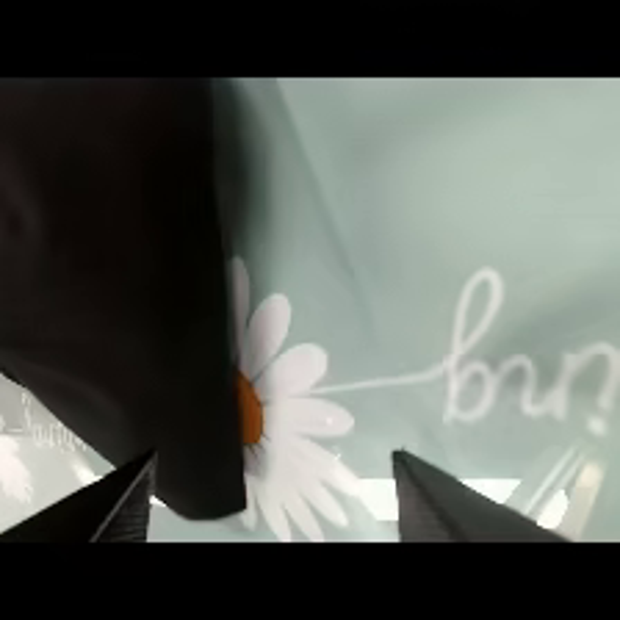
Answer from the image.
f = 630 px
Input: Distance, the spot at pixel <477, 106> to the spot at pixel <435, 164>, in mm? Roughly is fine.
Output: 16 mm
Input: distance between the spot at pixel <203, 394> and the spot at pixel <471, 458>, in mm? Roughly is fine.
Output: 100 mm
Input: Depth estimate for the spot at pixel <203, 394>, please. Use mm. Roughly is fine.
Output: 235 mm
